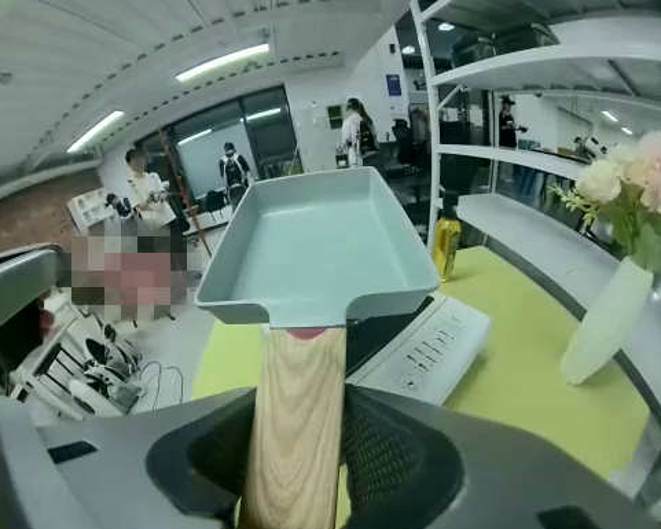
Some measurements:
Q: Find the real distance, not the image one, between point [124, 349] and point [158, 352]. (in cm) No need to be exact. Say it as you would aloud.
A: twenty-nine centimetres
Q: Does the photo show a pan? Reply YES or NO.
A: YES
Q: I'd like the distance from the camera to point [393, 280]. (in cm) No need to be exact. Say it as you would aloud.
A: fifteen centimetres
